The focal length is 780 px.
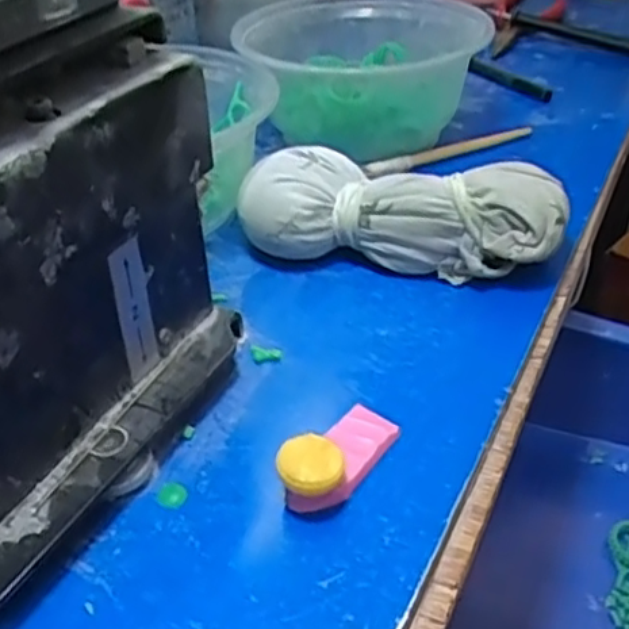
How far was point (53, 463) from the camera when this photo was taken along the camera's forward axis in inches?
9.37

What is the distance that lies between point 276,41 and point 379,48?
0.200ft

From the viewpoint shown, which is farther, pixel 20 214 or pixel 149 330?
pixel 149 330

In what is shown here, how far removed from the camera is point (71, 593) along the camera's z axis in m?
0.222

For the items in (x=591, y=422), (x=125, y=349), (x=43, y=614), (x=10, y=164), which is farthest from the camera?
(x=591, y=422)

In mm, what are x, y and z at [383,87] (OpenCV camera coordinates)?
(33, -110, 384)

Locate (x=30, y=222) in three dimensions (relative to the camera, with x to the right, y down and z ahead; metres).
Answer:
(-0.072, -0.023, 0.200)

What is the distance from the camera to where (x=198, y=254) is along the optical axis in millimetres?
282

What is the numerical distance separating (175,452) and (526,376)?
132mm

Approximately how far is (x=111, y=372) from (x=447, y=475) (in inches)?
4.48

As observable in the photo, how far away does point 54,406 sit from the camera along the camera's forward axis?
232 millimetres

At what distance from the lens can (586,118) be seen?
1.529 feet

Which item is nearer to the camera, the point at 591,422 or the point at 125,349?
the point at 125,349

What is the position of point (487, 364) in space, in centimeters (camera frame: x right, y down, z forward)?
(6.5, 1.9, 29.3)

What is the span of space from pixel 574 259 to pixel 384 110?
0.121 metres

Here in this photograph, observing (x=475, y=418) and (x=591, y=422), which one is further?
(x=591, y=422)

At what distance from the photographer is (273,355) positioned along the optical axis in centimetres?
29.8

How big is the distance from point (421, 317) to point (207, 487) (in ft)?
0.382

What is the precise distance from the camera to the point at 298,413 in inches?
10.88

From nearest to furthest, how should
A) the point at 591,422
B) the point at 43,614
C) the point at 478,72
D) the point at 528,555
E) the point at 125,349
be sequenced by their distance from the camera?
the point at 43,614
the point at 125,349
the point at 528,555
the point at 591,422
the point at 478,72

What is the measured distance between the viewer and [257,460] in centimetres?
26.0

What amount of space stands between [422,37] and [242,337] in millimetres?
249

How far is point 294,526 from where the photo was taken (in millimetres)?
237
